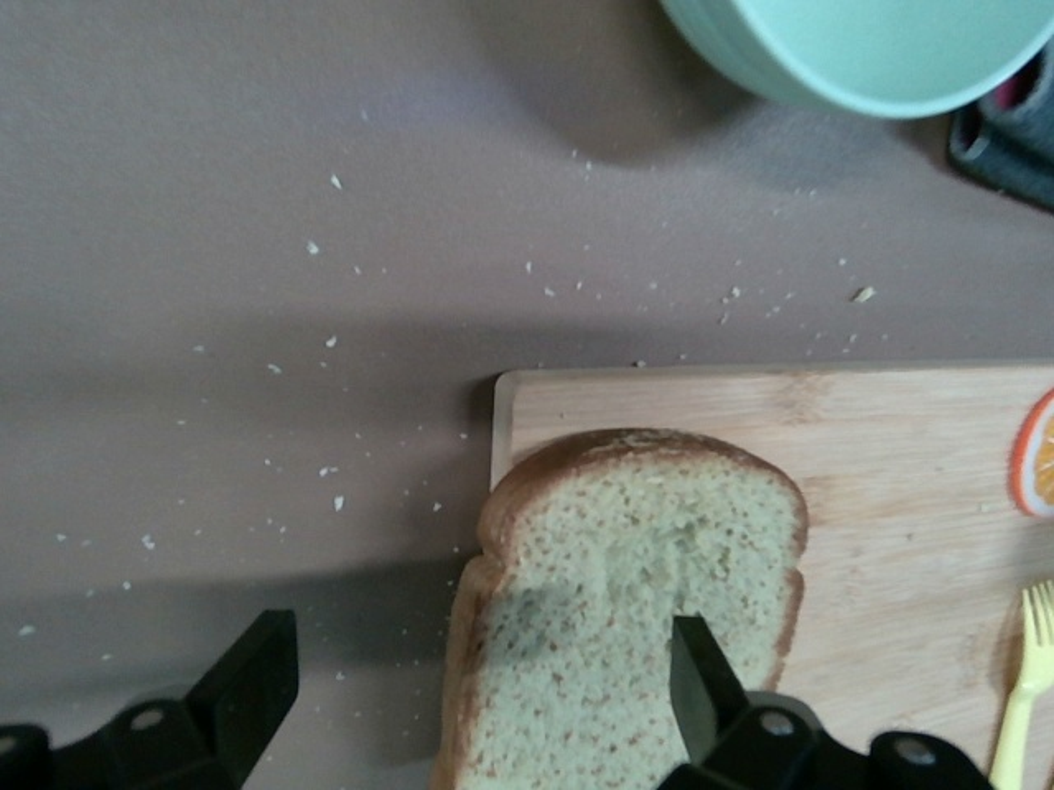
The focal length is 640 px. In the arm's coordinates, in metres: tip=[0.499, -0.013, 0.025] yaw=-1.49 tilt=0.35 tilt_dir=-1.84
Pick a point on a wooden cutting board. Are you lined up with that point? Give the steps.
Wooden cutting board: at (888, 478)
Spot straight below the gripper: (488, 627)
Offset right in the picture ≈ 0.152 m
Offset up in the picture ≈ 0.015 m
Picture right, in the arm's axes = (cos(yaw), sin(yaw)) = (cos(-1.49), sin(-1.49)) = (0.081, -0.997)
Picture up, in the arm's axes = (-sin(yaw), cos(yaw)) = (0.997, 0.081)
Move = offset right × picture right + offset up × picture up = 0.152 × (0.081, -0.997) + 0.015 × (0.997, 0.081) = (0.027, -0.150) m
Target = tip + move = (0.499, -0.013) + (0.027, -0.150) = (0.526, -0.163) m
Distance to move = √(0.027² + (-0.150)²) = 0.152 m
Lined up (within 0.02 m)? 0.152 ≥ 0.02, so no
